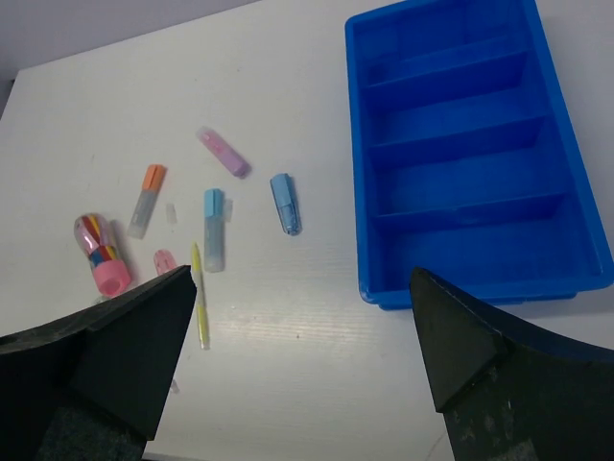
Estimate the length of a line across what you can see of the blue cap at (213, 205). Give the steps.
Physical span ≈ 4.0 cm
Opposite edges: (213, 188), (213, 216)
Span in the image = 216 - 188 = 28 px
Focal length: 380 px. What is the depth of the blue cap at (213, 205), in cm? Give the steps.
Depth = focal length * physical span / span in the image = 380 * 4.0 / 28 = 54.3 cm
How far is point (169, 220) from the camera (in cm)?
54.6
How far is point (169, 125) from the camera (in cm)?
61.2
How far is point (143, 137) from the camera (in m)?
0.62
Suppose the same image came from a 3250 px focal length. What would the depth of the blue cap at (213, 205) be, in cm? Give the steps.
Depth = focal length * physical span / span in the image = 3250 * 4.0 / 28 = 464.3 cm
